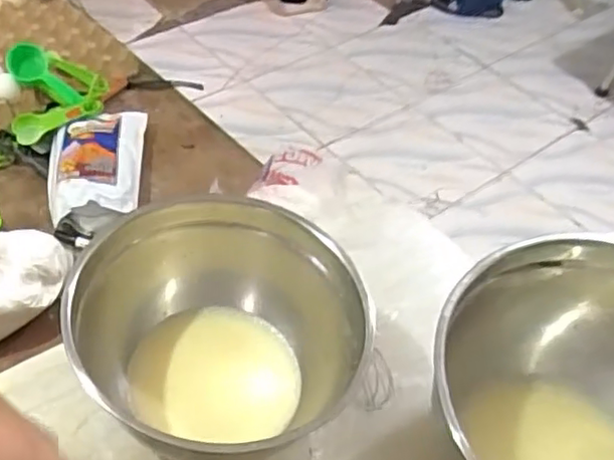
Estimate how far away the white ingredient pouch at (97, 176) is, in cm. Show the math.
Edges: (116, 113), (117, 214)
Physical size across the line of sight ≈ 14.5 cm
Apparent size = √((117 - 116)² + (214 - 113)²) = 101 px
Focal length ≈ 640 px
Depth = focal length · physical size / apparent size = 640 · 14.5 / 101 = 91.9 cm
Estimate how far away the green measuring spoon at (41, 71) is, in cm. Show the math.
Edges: (15, 44), (66, 106)
Physical size across the line of sight ≈ 12.4 cm
Apparent size = √((66 - 15)² + (106 - 44)²) = 80 px
Depth = focal length · physical size / apparent size = 640 · 12.4 / 80 = 99.2 cm
